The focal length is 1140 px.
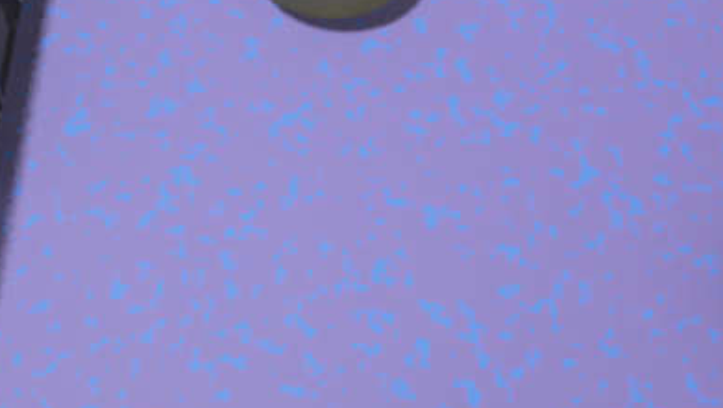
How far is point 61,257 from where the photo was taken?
1.774ft

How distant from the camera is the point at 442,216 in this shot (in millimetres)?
566

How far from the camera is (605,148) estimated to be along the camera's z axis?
59.6cm

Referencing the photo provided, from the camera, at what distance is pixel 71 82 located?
60.2cm
